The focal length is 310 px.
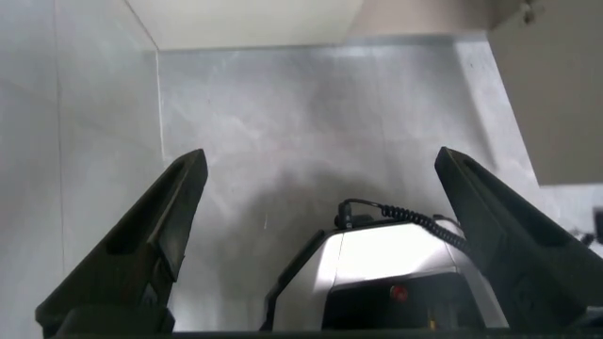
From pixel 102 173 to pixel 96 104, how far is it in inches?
3.88

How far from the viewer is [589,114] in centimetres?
60.4

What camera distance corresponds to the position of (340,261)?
538 mm

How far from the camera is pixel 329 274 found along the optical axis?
0.54 metres

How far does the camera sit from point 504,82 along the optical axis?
2.516 feet

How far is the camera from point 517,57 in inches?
28.18

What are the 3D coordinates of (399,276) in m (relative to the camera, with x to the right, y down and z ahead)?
(0.174, 0.184, 0.547)

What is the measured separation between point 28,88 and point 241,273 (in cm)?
59.0

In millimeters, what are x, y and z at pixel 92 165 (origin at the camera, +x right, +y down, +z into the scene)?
(-283, -11, 415)

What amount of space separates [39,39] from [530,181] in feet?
3.65

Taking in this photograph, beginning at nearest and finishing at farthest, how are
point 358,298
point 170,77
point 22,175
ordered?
point 22,175 → point 358,298 → point 170,77

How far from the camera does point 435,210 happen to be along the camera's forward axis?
83.8 cm

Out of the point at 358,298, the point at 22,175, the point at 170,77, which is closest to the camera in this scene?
the point at 22,175

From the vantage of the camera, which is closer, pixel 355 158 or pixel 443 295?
pixel 443 295

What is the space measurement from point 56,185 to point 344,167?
60.8cm

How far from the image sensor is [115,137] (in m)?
0.49

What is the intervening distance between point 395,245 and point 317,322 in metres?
0.19

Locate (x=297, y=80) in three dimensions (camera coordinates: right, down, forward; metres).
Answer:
(-0.010, -0.238, 0.792)

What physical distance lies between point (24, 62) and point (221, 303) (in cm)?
64.1

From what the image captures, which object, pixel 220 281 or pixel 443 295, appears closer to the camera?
pixel 443 295

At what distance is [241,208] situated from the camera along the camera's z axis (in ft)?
2.51

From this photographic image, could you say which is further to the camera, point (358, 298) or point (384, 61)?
point (384, 61)

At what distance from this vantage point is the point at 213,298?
75.9cm
